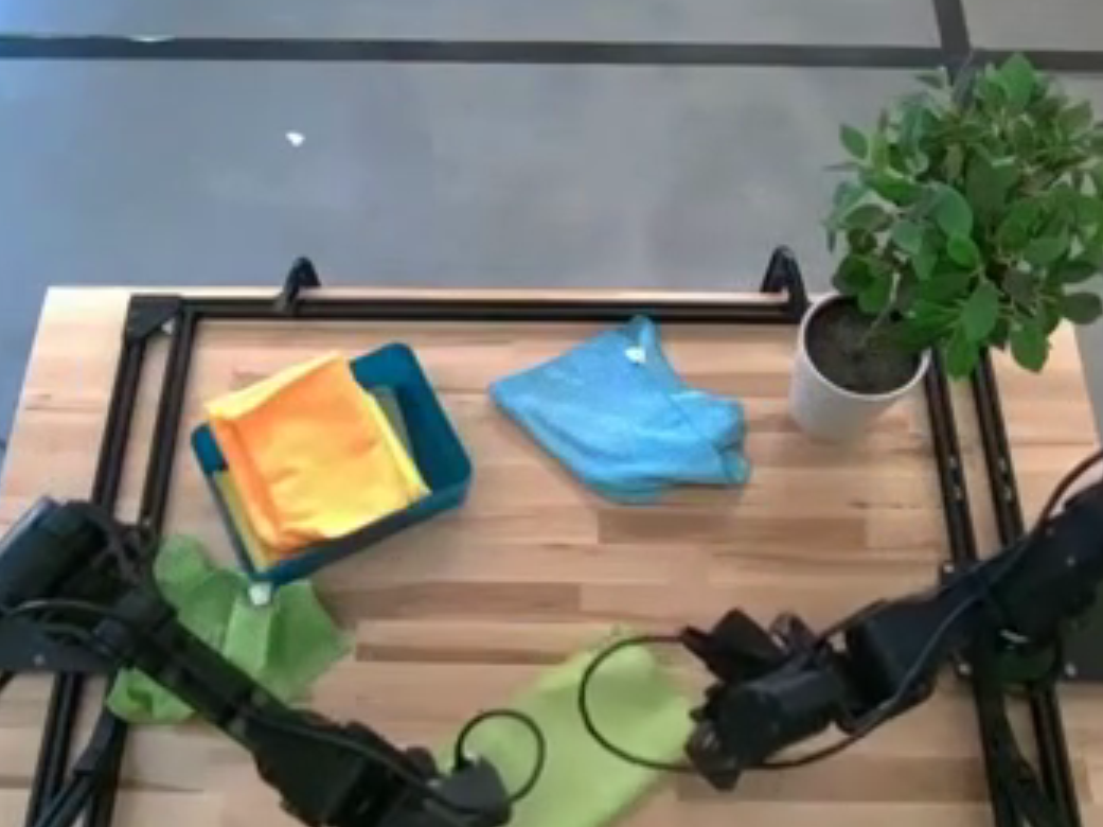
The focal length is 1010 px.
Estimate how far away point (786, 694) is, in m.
0.76
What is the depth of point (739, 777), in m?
0.86
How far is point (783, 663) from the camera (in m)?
0.87
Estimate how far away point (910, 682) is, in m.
0.75
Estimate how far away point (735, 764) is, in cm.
86.6
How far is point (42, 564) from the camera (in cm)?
66.5
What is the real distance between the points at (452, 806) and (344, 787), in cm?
13.9
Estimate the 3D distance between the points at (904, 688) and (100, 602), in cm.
68.0
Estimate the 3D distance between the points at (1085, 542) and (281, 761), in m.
0.57
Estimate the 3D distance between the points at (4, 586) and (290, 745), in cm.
21.6
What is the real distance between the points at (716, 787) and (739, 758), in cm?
3.1
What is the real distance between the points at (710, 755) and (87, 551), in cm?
51.7
